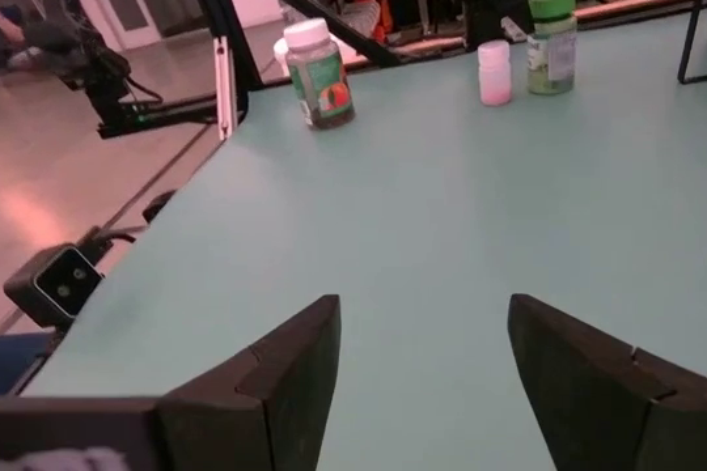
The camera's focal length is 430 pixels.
On the horizontal axis of the image, the vial located at [492, 51] is positioned relative to the gripper on the right.
Which way the white cap located at [307, 33] moves to reach the vial located at [492, 51], left or right in the image: right.
